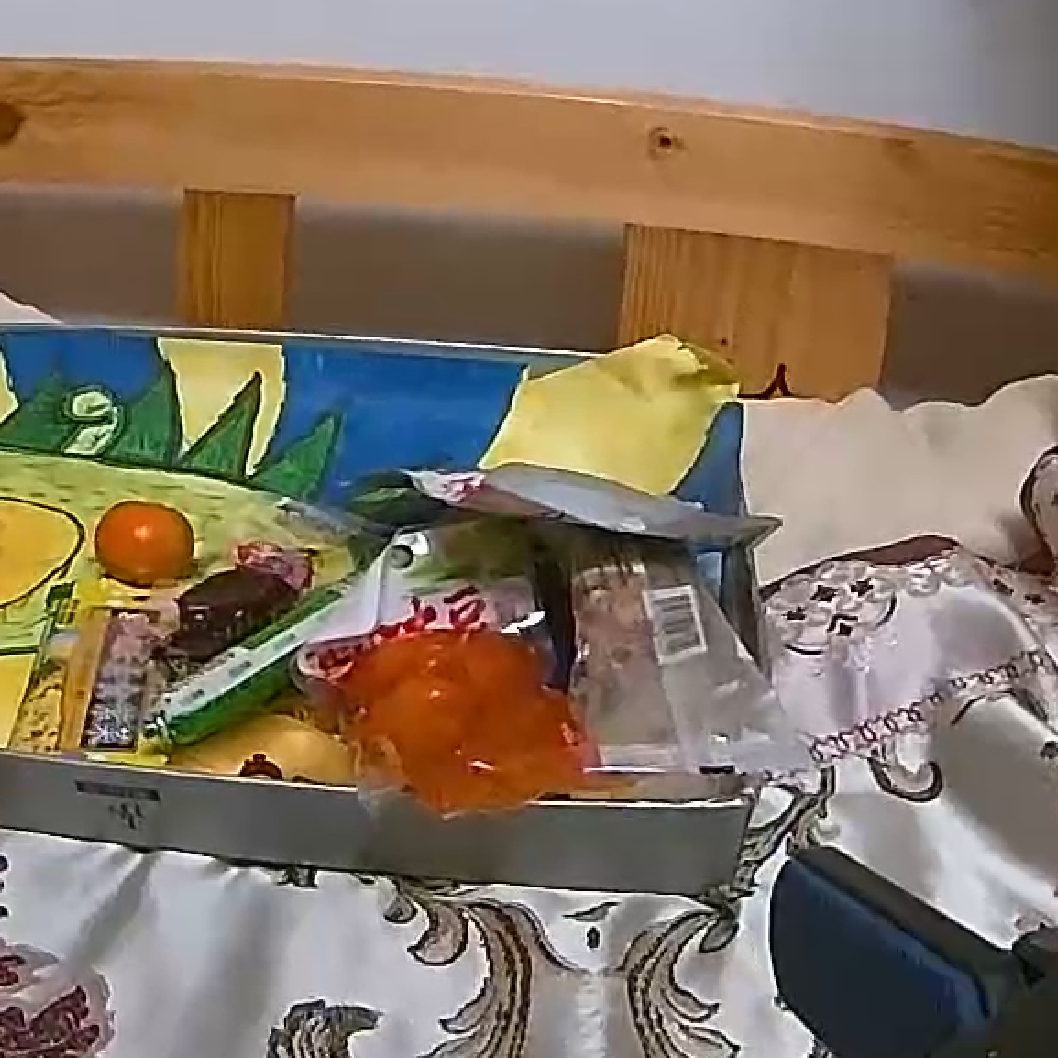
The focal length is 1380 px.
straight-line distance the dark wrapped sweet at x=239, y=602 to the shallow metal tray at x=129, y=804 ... 9 centimeters
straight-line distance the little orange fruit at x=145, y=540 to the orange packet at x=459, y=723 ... 15 centimeters
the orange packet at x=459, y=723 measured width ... 6 centimeters
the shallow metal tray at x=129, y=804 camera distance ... 36 centimeters
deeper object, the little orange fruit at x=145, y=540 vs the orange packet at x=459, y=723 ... The little orange fruit
